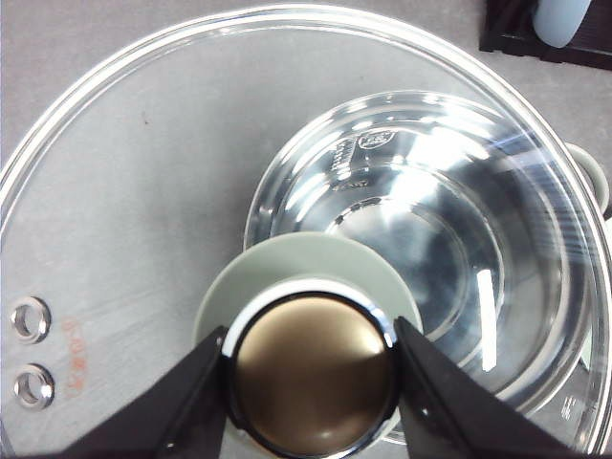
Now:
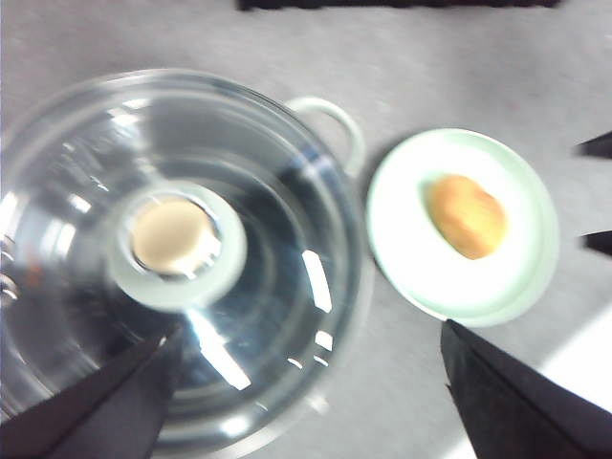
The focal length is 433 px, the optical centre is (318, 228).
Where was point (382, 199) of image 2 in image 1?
hidden
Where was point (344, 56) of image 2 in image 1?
[572, 111]
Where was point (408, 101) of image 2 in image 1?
out of view
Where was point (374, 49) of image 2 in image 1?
[604, 110]
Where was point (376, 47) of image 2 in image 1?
[607, 109]
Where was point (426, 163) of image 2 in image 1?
out of view
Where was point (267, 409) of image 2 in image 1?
hidden
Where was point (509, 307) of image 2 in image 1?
out of view
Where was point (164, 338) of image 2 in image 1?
on the gripper
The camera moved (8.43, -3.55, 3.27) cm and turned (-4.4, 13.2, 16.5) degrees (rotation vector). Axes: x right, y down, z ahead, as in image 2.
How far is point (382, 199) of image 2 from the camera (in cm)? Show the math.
In image 1: hidden, so can't triangulate
Depth by eye ≈ 45.0 cm
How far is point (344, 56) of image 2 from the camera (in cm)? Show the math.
In image 1: (572, 111)
Lens distortion: small
With the camera's turn undone = (572, 111) rotated by (4.4, -13.2, -16.5) degrees = (414, 37)
Parallax in x = 414 - 344 = 70 px
Pixels from centre = 414 - 318 = 96 px
Depth = (focal length · move right - pixels from centre · move ahead) / parallax = (433 · 8.43 - 96 · 3.27) / 70 = (3650.19 - 313.92) / 70 = 3336.27 / 70 = 47.7 cm
